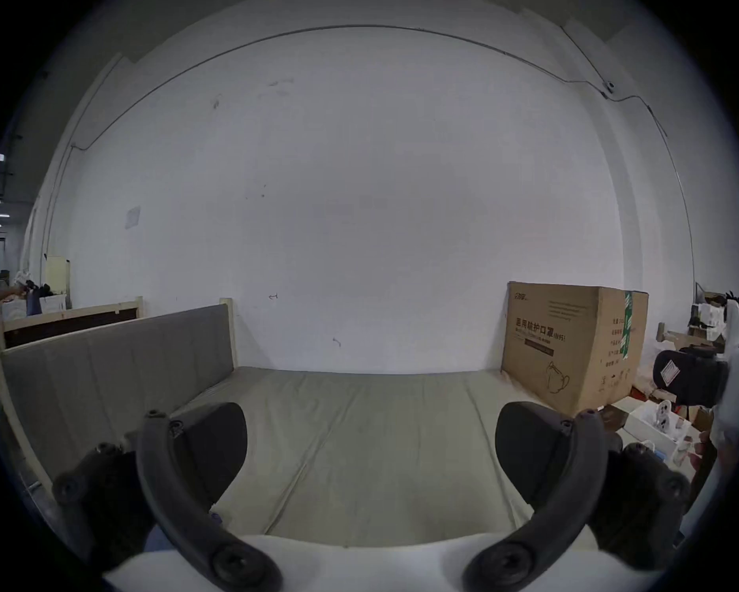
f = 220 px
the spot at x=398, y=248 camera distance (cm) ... 108.0
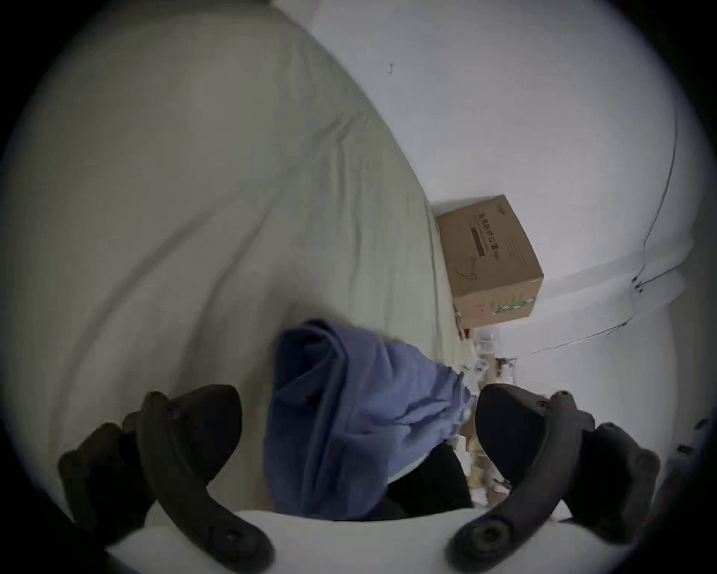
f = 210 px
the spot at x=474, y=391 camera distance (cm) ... 85.4
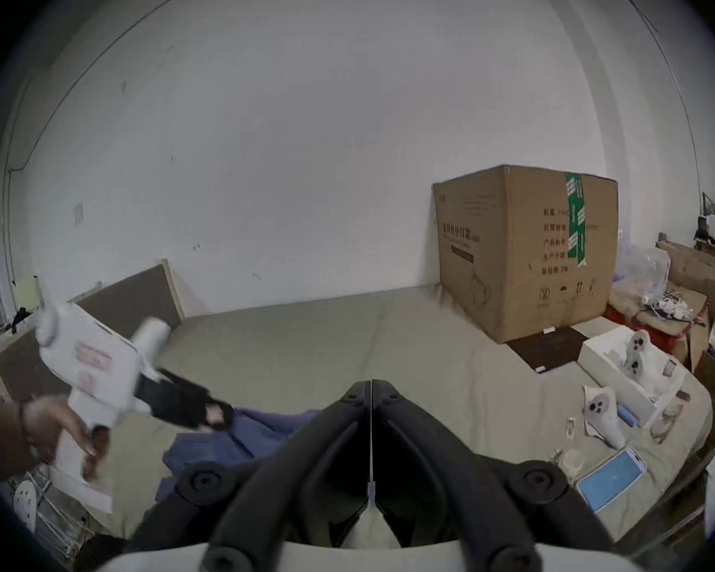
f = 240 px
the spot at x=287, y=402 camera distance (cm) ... 51.6
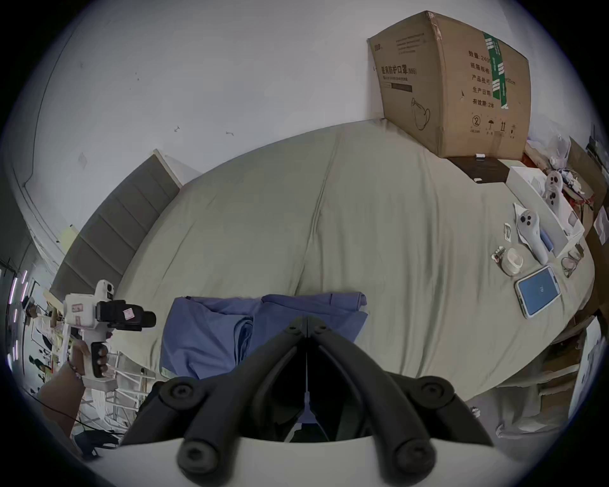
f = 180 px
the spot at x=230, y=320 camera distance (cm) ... 27.5
